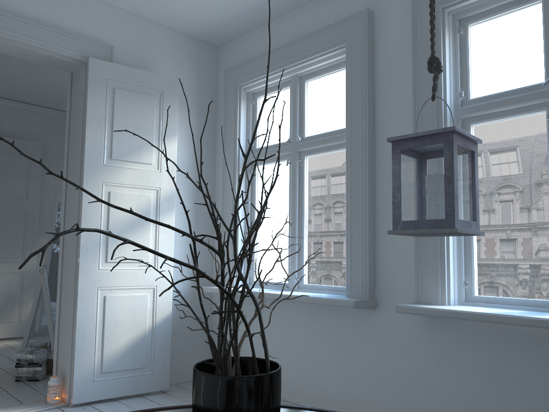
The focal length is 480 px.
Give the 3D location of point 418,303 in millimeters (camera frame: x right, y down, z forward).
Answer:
(775, 477, 2558)

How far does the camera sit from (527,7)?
2.40m

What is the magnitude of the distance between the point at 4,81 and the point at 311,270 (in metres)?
4.01

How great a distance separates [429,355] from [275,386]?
189 centimetres

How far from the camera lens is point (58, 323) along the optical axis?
3.36m

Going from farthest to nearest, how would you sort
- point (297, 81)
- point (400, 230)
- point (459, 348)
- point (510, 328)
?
point (297, 81) > point (459, 348) > point (510, 328) > point (400, 230)

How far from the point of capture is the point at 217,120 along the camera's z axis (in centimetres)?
410

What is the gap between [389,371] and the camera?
107 inches

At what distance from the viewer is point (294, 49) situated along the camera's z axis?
3389 millimetres

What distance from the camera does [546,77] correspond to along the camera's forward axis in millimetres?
2294

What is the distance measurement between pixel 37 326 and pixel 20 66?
2551 millimetres

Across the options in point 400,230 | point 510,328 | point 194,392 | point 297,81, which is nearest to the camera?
point 194,392

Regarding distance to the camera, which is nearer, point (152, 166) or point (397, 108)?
point (397, 108)

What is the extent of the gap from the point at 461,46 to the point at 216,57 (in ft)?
7.25

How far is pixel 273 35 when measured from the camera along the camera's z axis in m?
3.65

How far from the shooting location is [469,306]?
8.03 feet

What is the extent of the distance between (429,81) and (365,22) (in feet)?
2.09

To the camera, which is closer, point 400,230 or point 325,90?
point 400,230

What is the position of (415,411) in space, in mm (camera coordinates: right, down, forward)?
(772, 1073, 2597)

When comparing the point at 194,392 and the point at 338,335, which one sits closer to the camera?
the point at 194,392

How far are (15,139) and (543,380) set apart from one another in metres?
5.78

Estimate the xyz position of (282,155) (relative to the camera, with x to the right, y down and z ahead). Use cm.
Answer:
(6, -44, 356)

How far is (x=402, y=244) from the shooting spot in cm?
273
